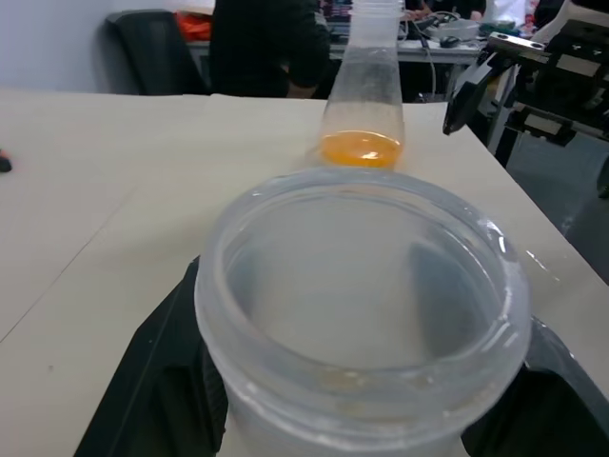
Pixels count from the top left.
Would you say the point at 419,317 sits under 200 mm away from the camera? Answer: yep
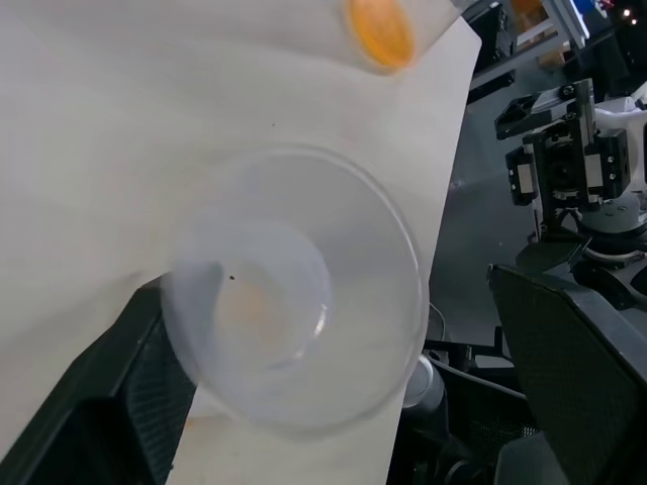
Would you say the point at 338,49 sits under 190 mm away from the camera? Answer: nope
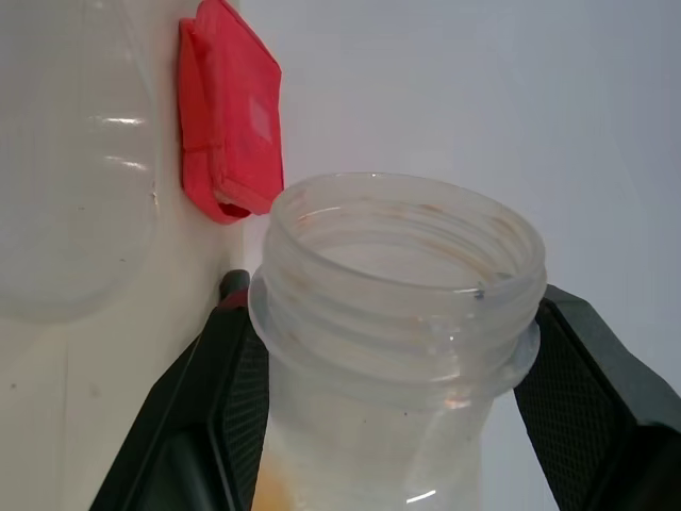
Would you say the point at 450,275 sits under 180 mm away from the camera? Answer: yep
